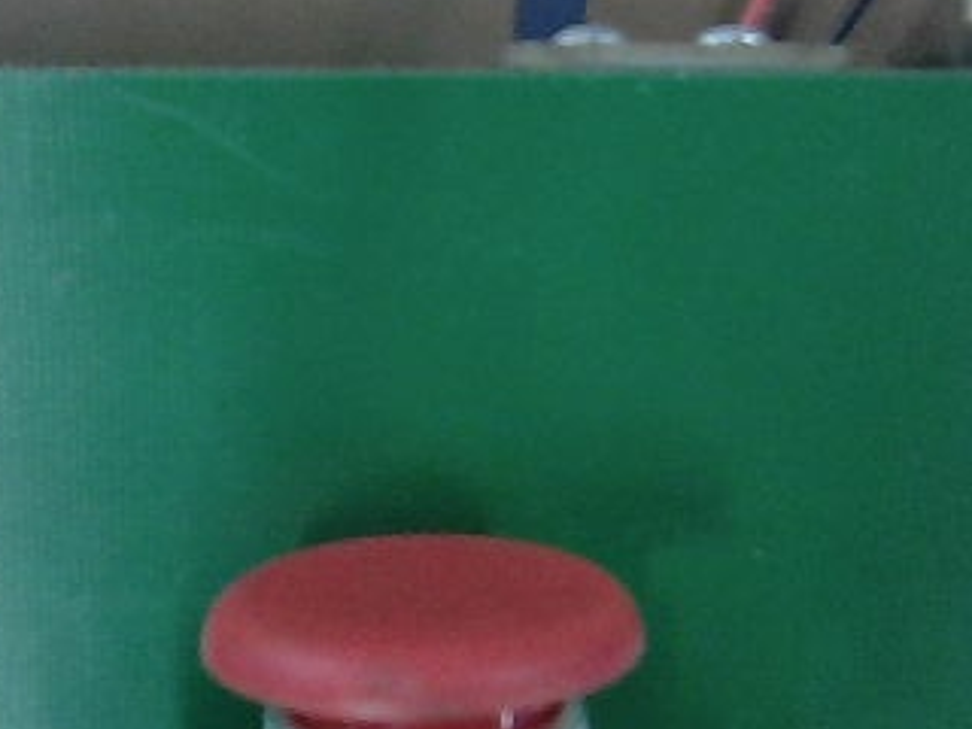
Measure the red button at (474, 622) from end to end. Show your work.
Physical size ≈ 4.0 cm
Opposite edges: (202, 653), (633, 605)
Size in pixels = √((633 - 202)² + (653 - 605)²) = 434 px
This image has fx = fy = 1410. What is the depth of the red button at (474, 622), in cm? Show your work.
Distance = focal length · physical size / size in pixels = 1410 · 4.0 / 434 = 13.0 cm
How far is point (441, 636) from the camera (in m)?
0.13
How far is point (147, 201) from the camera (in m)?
0.14
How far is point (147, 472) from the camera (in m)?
0.15
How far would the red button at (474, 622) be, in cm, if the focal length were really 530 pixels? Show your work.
Distance = focal length · physical size / size in pixels = 530 · 4.0 / 434 = 4.9 cm
